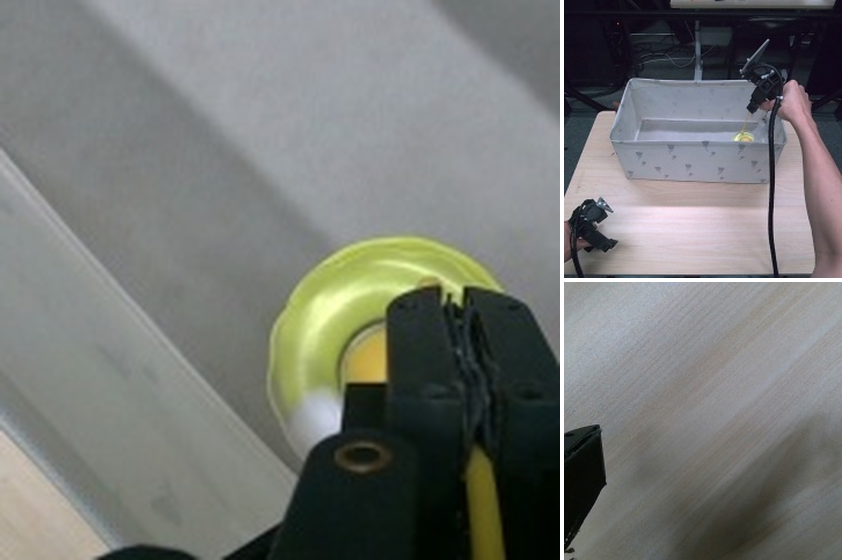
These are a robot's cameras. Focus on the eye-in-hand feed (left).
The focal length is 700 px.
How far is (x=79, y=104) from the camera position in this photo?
365 mm

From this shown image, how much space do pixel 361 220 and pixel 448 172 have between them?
1.93 inches

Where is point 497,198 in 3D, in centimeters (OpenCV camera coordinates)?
(10.7, -4.1, 33.5)

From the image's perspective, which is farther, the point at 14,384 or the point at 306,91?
the point at 306,91

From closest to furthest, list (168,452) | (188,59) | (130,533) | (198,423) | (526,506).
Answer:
(526,506), (130,533), (168,452), (198,423), (188,59)

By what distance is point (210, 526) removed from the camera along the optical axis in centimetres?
21.9

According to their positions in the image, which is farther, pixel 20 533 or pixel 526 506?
pixel 20 533

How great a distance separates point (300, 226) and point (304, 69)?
0.258 feet

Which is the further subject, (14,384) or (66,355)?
(66,355)

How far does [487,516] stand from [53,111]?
1.114 feet

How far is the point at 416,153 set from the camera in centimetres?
34.2

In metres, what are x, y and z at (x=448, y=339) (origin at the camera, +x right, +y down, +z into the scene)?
(0.024, 0.009, 0.098)

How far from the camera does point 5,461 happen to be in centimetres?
36.1

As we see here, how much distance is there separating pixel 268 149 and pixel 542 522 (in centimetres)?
29.1

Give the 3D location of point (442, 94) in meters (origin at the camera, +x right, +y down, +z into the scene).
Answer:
(0.081, -0.092, 0.342)

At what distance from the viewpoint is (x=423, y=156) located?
34.1cm

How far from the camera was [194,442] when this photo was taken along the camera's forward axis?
274 millimetres

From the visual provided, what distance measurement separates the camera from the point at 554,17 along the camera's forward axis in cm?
33.7

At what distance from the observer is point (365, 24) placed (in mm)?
350

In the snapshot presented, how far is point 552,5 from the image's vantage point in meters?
0.337

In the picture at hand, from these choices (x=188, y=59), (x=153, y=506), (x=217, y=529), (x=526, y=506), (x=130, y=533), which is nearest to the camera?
(x=526, y=506)

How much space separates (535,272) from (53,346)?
0.721 ft

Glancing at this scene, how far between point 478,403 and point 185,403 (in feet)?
0.769
